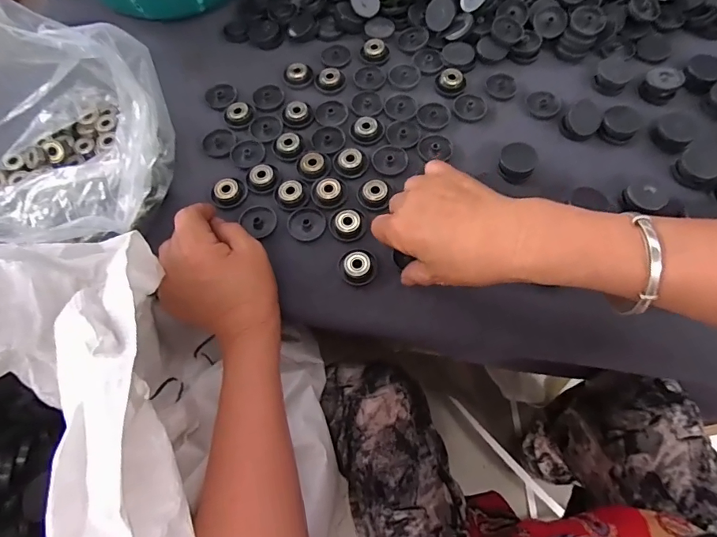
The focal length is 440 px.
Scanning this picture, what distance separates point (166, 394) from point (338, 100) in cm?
32.2

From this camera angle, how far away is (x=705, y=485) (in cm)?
36.7

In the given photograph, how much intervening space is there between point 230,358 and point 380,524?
0.634 feet

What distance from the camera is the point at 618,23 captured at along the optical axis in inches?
18.42

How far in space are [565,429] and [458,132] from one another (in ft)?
1.114

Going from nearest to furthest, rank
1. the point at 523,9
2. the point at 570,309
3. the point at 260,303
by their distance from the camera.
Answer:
the point at 260,303 < the point at 570,309 < the point at 523,9

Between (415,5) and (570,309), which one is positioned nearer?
(570,309)

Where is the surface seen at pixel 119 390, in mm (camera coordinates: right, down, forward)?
(-112, 57, 206)

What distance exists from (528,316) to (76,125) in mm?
474

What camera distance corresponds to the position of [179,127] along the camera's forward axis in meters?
0.443

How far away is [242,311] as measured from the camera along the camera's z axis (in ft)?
1.062

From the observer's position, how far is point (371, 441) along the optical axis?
365 mm

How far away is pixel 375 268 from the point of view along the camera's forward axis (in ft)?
1.229

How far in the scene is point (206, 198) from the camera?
407 mm

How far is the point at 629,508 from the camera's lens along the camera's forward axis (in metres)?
0.400

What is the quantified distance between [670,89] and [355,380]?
1.353 ft

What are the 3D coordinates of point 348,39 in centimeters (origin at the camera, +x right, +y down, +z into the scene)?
(-1.1, -25.6, 48.8)

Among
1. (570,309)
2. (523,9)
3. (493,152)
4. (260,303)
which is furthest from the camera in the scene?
(523,9)

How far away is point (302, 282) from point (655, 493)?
35.8 centimetres

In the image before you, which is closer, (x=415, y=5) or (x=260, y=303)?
(x=260, y=303)

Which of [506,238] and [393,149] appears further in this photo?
[393,149]

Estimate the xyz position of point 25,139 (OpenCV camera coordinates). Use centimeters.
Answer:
(-33.5, -13.0, 44.2)

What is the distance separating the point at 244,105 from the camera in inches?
17.69
